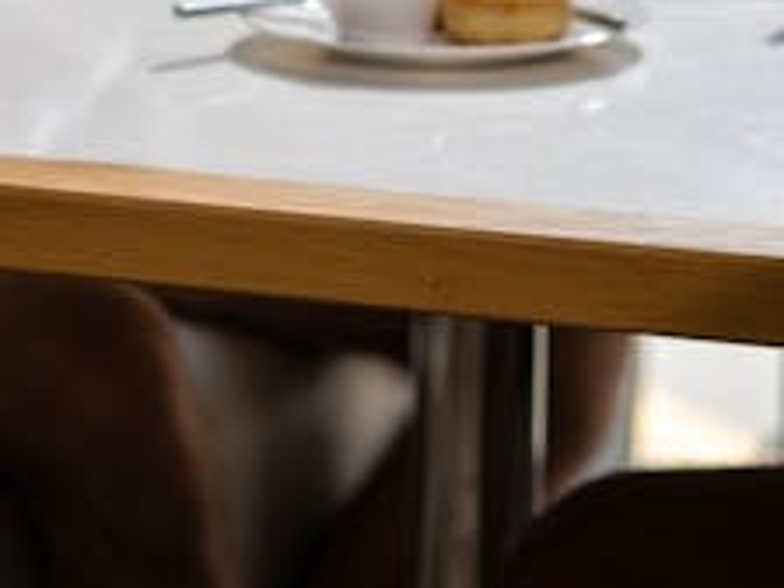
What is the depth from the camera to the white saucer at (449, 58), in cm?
343.2
